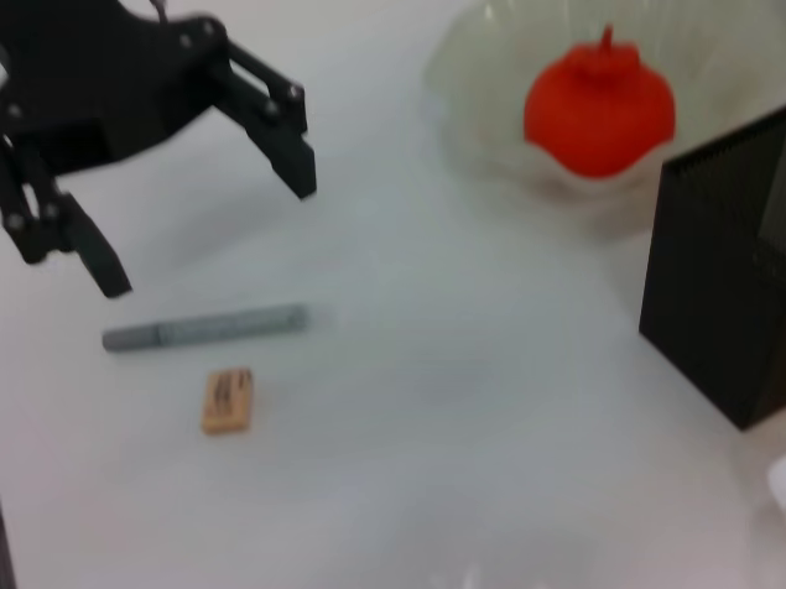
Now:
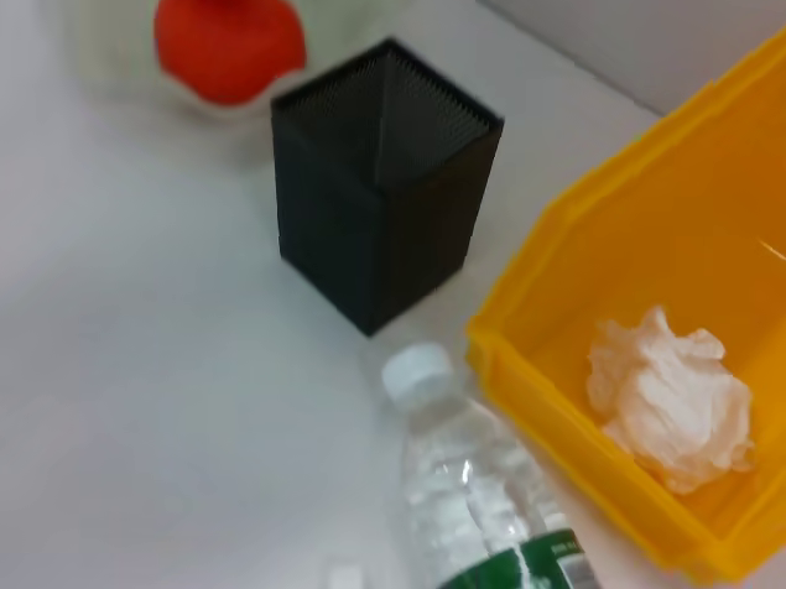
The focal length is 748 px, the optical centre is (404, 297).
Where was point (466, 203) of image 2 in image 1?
out of view
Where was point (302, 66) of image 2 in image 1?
[671, 139]
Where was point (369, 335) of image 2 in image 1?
[743, 429]
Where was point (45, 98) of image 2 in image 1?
[420, 174]
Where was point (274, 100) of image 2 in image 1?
[666, 164]
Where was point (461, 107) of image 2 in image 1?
out of view
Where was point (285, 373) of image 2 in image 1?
[642, 459]
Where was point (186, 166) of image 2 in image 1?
[544, 238]
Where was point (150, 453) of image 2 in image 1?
[498, 520]
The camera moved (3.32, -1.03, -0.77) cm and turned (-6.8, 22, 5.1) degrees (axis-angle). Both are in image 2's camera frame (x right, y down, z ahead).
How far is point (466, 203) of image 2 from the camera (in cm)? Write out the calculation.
Same point in image 1: out of view, so can't triangulate
Estimated depth ≈ 34.7 cm
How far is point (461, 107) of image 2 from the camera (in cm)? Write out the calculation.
Same point in image 1: out of view, so can't triangulate
Estimated depth ≈ 32.9 cm
